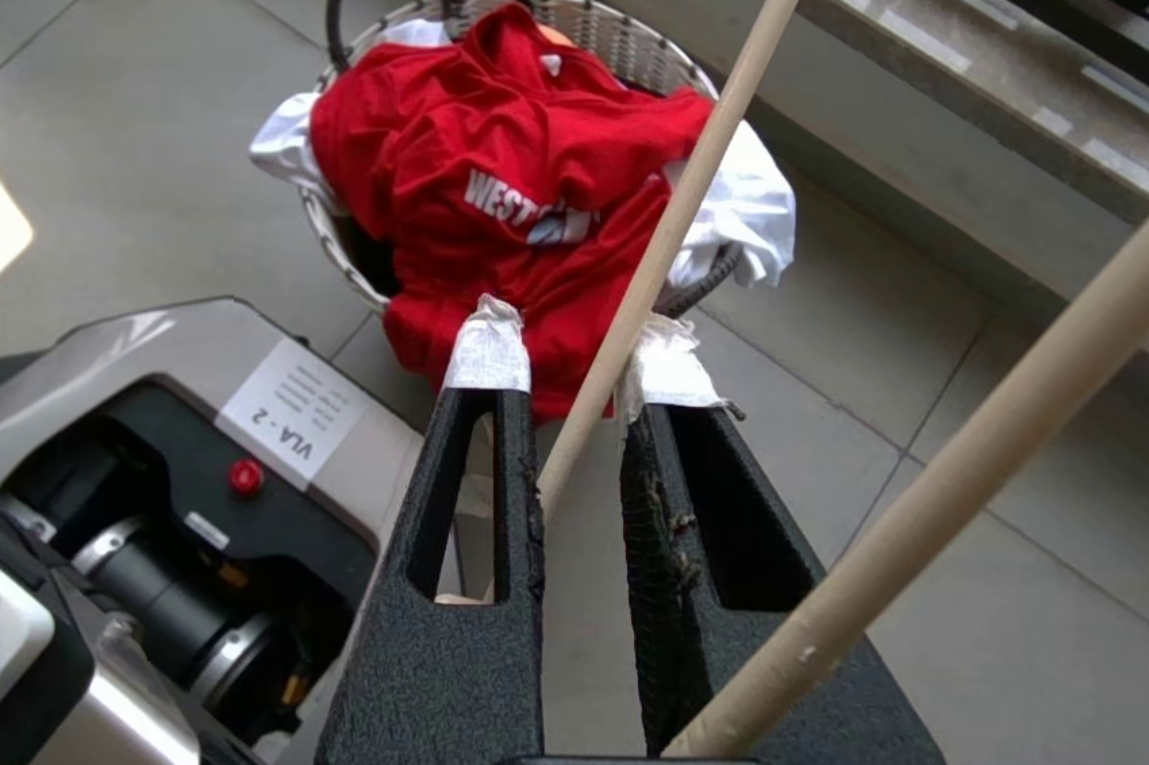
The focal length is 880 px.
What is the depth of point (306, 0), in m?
1.147
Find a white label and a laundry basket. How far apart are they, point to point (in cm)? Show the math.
White label: pixel (298, 407), depth: about 75.3 cm
Laundry basket: pixel (640, 56), depth: about 77.3 cm
Offset across the image: about 42.8 cm
Depth offset = 77.3 - 75.3 = 2.0 cm
Total distance = sqrt(offset across the image^2 + depth offset^2) = sqrt(42.8^2 + 2.0^2) = 42.8 cm
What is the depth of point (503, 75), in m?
0.720
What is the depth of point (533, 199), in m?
0.659
